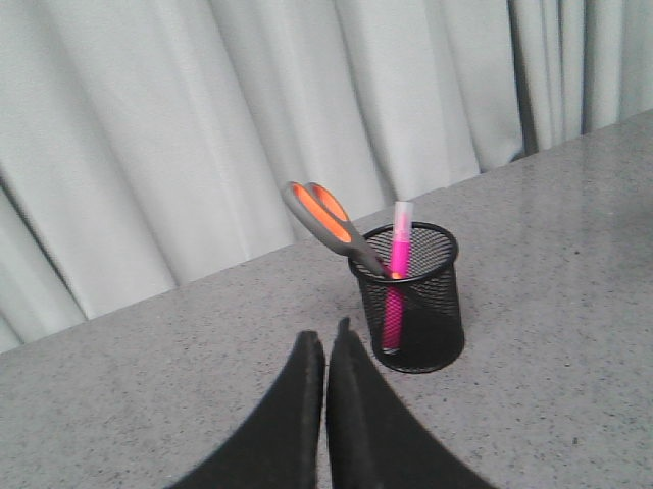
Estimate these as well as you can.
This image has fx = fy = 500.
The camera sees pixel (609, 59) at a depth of 29 inches.
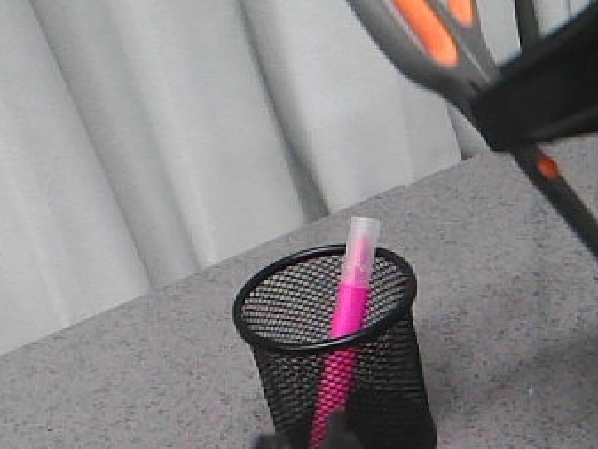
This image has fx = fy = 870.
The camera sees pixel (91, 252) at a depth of 24 inches.
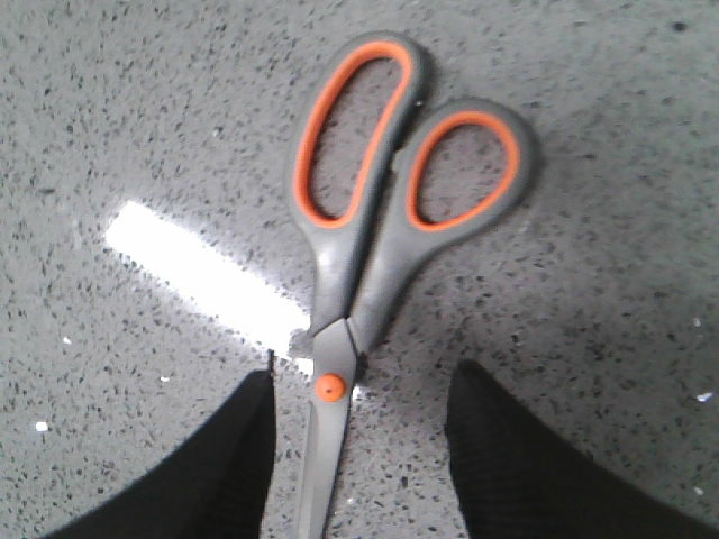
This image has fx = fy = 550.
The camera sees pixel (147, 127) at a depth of 8 inches.
